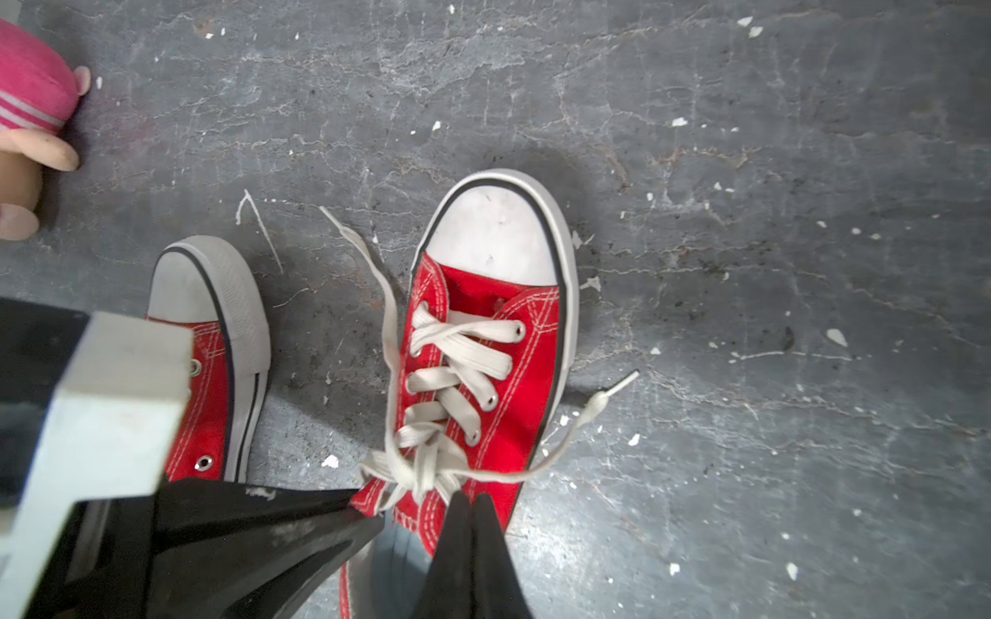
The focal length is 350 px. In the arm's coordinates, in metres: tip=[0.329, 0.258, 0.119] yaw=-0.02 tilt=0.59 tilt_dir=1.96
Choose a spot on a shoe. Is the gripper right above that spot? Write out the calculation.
Shoe: pixel (204, 297)
Where the gripper would land: (509, 454)
Gap right in the image ≈ -0.190 m
Gap up in the image ≈ 0.064 m
Image right, in the arm's axes = (cos(yaw), sin(yaw)) = (cos(-0.02), sin(-0.02)) = (1.000, -0.020)
Image up, in the arm's axes = (-sin(yaw), cos(yaw)) = (0.020, 1.000)
Move = gap right · image right + gap up · image up = -0.190 · (1.000, -0.020) + 0.064 · (0.020, 1.000) = (-0.189, 0.068) m
Goal = tip + move = (0.329, 0.258) + (-0.189, 0.068) = (0.140, 0.326) m
Length of the move = √((-0.189)² + 0.068²) = 0.201 m
Lined up (within 0.02 m)? 0.201 ≥ 0.02, so no
